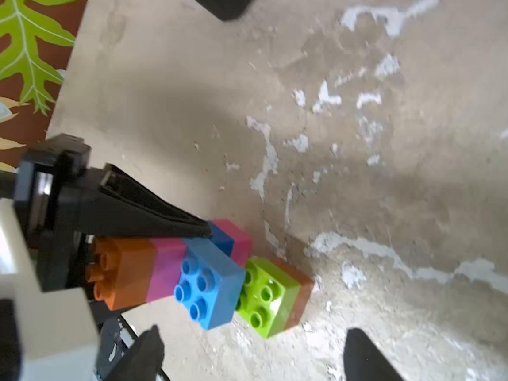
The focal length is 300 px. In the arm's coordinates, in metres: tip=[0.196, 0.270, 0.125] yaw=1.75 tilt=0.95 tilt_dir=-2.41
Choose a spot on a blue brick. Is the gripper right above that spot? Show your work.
Blue brick: at (208, 289)
Where the gripper would land: (358, 315)
Error right in the image ≈ -0.054 m
Error up in the image ≈ 0.014 m
Image right, in the arm's axes = (cos(yaw), sin(yaw)) = (cos(1.75), sin(1.75)) = (-0.178, 0.984)
Image up, in the arm's axes = (-sin(yaw), cos(yaw)) = (-0.984, -0.178)
Move = error right × image right + error up × image up = -0.054 × (-0.178, 0.984) + 0.014 × (-0.984, -0.178) = (-0.004, -0.056) m
Goal = tip + move = (0.196, 0.270) + (-0.004, -0.056) = (0.192, 0.214) m
Distance to move = √((-0.004)² + (-0.056)²) = 0.056 m
Lined up (within 0.02 m)? 0.056 ≥ 0.02, so no
